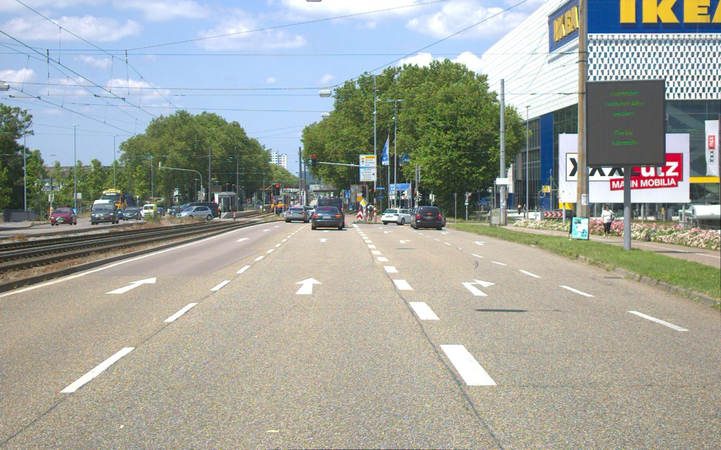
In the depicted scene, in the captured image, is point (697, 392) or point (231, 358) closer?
point (697, 392)

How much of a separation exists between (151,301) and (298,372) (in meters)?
8.43

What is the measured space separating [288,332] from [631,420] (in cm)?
643

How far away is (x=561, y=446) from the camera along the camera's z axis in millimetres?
7998

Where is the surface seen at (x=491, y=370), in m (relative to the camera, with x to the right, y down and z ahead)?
(1.19, 1.34, 11.50)

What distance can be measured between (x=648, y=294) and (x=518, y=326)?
24.1 feet

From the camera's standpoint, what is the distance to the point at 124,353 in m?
12.6

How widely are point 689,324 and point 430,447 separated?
30.8ft

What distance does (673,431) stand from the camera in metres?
8.62

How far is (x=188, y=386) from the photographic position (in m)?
10.6

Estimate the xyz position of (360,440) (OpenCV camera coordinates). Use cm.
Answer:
(1, 140, 823)

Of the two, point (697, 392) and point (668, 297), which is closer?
point (697, 392)

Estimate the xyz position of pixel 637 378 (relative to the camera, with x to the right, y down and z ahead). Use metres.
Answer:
(2.44, 1.37, 11.22)

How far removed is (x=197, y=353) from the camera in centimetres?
1276

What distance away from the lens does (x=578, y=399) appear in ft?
32.5

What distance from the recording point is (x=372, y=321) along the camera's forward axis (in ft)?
53.3

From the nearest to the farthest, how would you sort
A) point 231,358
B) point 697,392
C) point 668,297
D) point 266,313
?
1. point 697,392
2. point 231,358
3. point 266,313
4. point 668,297

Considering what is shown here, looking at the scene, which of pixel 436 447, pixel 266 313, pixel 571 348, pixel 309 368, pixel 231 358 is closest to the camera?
pixel 436 447

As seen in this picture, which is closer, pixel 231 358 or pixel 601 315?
pixel 231 358

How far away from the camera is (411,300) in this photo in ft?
64.4

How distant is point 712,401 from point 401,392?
7.98 feet

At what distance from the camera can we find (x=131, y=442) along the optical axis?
8.14 metres

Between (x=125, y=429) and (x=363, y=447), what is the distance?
1737 mm
